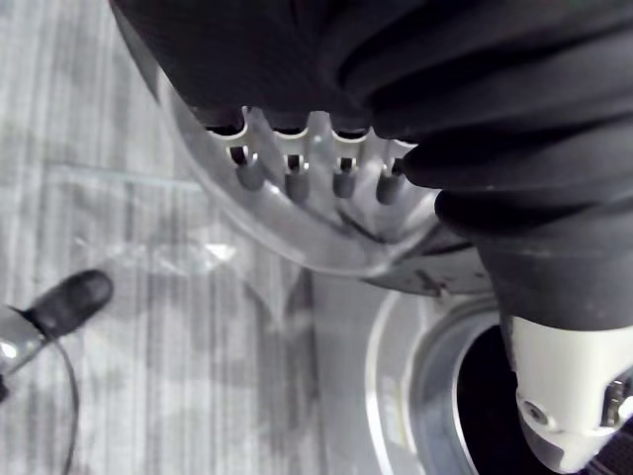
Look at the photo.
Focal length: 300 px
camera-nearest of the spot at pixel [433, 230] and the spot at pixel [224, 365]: the spot at pixel [433, 230]
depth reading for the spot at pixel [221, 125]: 11 cm
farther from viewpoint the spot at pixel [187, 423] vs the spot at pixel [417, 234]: the spot at pixel [187, 423]
